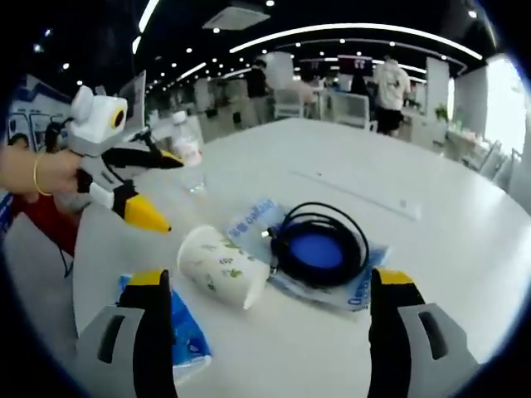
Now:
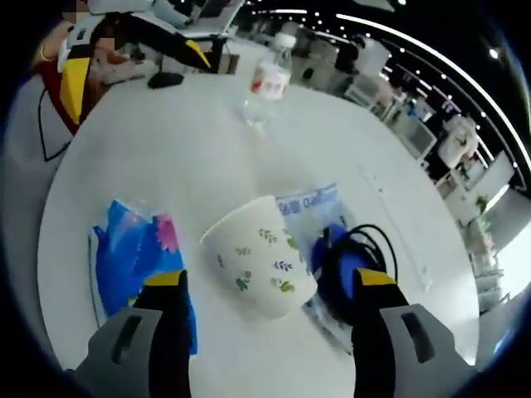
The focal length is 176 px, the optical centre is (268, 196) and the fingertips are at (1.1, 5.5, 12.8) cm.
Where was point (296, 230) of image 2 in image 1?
[248, 242]
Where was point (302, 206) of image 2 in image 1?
[246, 224]
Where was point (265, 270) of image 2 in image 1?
[215, 268]
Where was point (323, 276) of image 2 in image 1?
[281, 262]
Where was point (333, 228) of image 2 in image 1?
[276, 225]
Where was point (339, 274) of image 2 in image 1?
[292, 252]
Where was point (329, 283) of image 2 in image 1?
[290, 263]
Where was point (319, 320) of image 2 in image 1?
[303, 296]
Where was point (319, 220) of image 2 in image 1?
[266, 226]
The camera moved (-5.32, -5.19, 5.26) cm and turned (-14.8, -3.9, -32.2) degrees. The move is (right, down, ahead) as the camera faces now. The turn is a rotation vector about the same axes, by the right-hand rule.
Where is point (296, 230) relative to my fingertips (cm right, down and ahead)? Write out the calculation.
Match in image 1: (248, 242)
Lens distortion: small
Corrected for the turn = (248, 242) rotated by (14.8, 3.9, 32.2) degrees = (251, 184)
Disparity in y = 184 - 230 = -46 px
Pixels from centre = 184 - 196 = -12 px
Depth = (focal length · move down - pixels from centre · move ahead) / disparity = (176 · (-5.19) - (-12) · 5.26) / (-46) = (-913.44 - (-63.12)) / (-46) = -850.32 / (-46) = 18.5 cm
Right of the camera = (x - centre x) · depth / focal length = (296 - 268) · 18.5 / 176 = 2.9 cm
Down from the camera = (y - centre y) · depth / focal length = (230 - 196) · 18.5 / 176 = 3.6 cm
From the fingertips = (right, down, depth) - fingertips = (2.9, 3.6, 18.5) - (1.1, 5.5, 12.8) = (1.8, -1.9, 5.7) cm
If I closed now, would that point be between the fingertips? no
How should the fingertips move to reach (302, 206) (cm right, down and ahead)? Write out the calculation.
Match in image 1: (246, 224)
Lens distortion: small
Corrected for the turn = (246, 224) rotated by (14.8, 3.9, 32.2) degrees = (259, 168)
Disparity in x = 259 - 302 = -43 px
Pixels from centre = 259 - 268 = -9 px
Depth = (focal length · move right - pixels from centre · move ahead) / disparity = (176 · (-5.32) - (-9) · 5.26) / (-43) = (-936.32 - (-47.34)) / (-43) = -888.98 / (-43) = 20.7 cm
Right of the camera = (x - centre x) · depth / focal length = (302 - 268) · 20.7 / 176 = 4.0 cm
Down from the camera = (y - centre y) · depth / focal length = (206 - 196) · 20.7 / 176 = 1.2 cm
From the fingertips = (right, down, depth) - fingertips = (4.0, 1.2, 20.7) - (1.1, 5.5, 12.8) = (2.9, -4.3, 7.9) cm
If I closed now, would that point be between the fingertips? no
